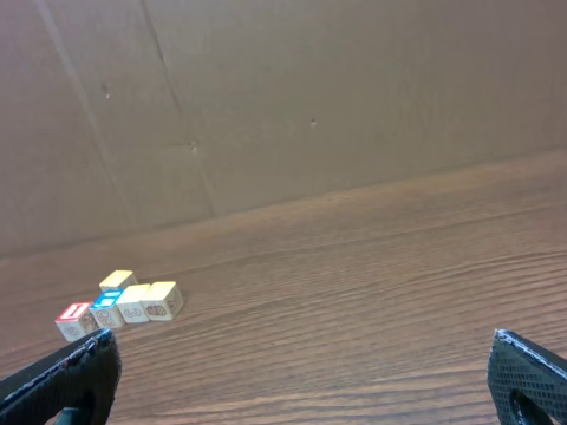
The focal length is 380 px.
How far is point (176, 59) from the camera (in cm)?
54.1
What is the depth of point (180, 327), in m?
0.405
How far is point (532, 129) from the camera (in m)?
0.589
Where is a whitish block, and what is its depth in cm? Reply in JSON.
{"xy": [75, 322], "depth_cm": 40.8}
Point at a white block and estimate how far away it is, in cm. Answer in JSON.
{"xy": [130, 300], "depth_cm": 41.6}
